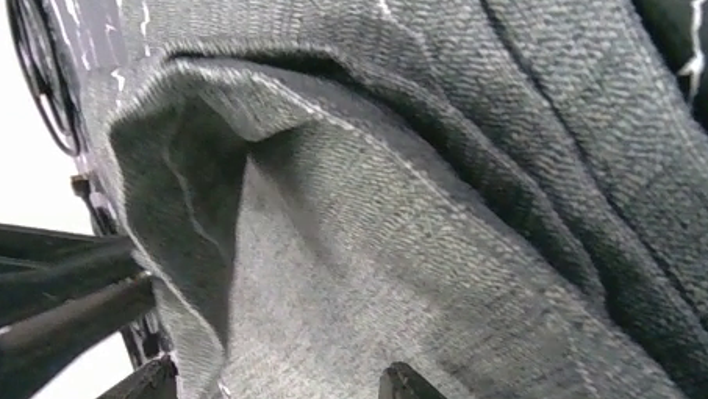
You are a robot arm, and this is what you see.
- Which way is the cloth located at (446,193) from the gripper, left or right?
= right
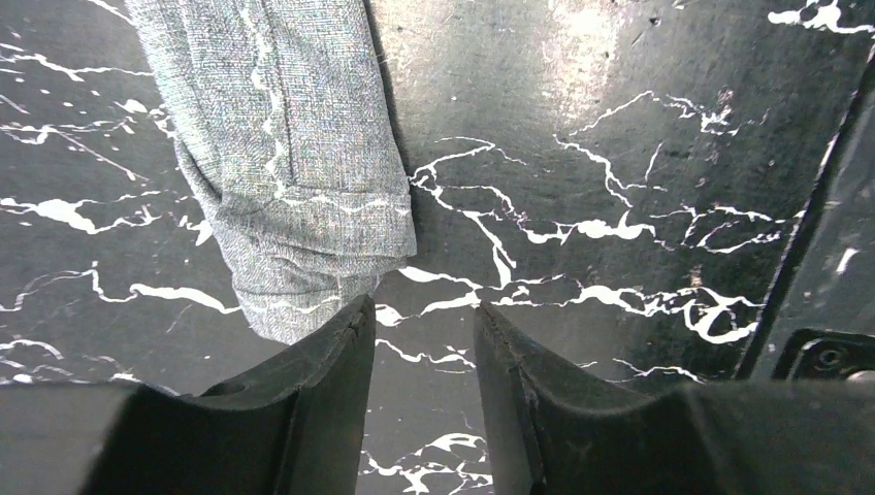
- Which way is the cloth located at (265,67) from the gripper, left or right?
= left
